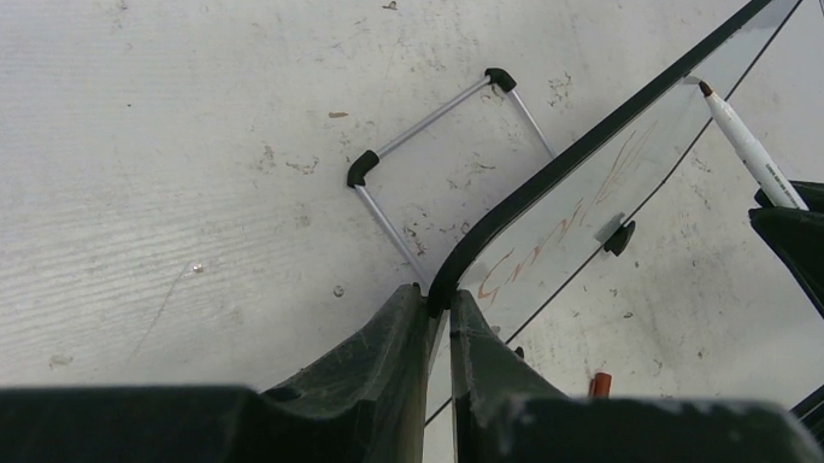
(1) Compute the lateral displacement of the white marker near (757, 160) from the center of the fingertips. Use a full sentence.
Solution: The side-to-side move that centers the gripper on the white marker near (757, 160) is 134 millimeters right.
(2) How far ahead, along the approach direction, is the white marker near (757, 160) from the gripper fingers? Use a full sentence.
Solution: The along-axis distance from the fingertips to the white marker near (757, 160) works out to 87 millimeters.
